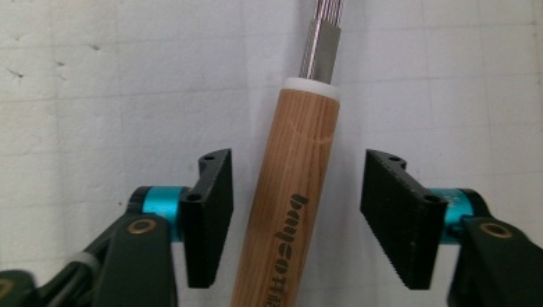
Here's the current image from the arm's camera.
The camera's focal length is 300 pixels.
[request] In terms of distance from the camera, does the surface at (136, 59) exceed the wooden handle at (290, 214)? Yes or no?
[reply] Yes
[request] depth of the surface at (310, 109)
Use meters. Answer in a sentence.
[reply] Along the camera's viewing axis, the surface at (310, 109) is 0.093 meters out.
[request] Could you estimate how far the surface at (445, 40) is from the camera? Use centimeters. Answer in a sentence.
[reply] From the viewpoint of this photo, the surface at (445, 40) is 12.0 centimeters away.
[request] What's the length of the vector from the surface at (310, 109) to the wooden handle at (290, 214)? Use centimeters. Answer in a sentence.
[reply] The distance from the surface at (310, 109) to the wooden handle at (290, 214) is 3.3 centimeters.
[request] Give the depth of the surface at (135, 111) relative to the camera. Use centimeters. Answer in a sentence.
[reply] From the viewpoint of this photo, the surface at (135, 111) is 11.3 centimeters away.
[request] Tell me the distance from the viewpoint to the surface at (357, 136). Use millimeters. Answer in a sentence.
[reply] The camera sees the surface at (357, 136) at a depth of 117 millimeters.
